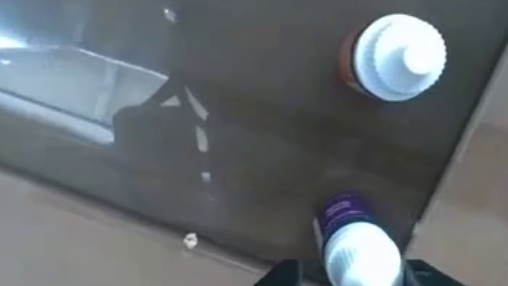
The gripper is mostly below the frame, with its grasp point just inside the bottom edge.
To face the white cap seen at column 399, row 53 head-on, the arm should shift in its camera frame up.
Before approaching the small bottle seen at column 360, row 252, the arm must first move 0.0 centimetres to the right and 0.7 centimetres up.
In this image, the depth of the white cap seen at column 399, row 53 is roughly 8.9 centimetres.
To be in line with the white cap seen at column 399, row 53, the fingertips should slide 0.6 centimetres to the right.
